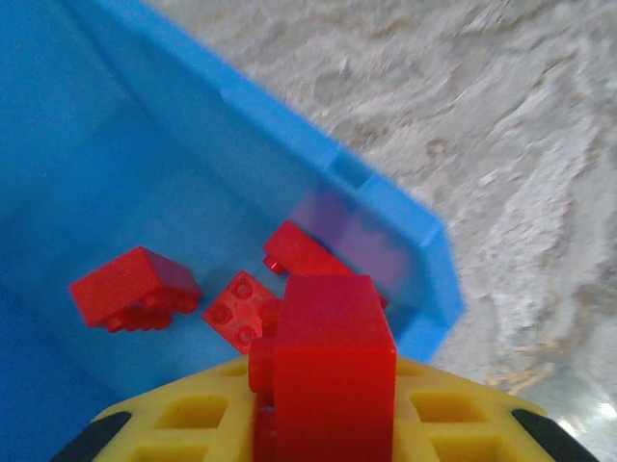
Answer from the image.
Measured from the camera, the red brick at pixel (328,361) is 6.0 centimetres away.
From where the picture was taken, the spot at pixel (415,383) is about 7.2 centimetres away.
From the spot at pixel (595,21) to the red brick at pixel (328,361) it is 32.2 centimetres.
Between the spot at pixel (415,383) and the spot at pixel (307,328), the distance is 2.4 centimetres.
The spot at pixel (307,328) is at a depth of 6.6 centimetres.
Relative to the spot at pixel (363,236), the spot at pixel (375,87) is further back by 11.0 centimetres.
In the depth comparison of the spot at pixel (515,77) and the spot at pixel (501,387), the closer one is the spot at pixel (501,387).
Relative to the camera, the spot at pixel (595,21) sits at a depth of 25.8 centimetres.
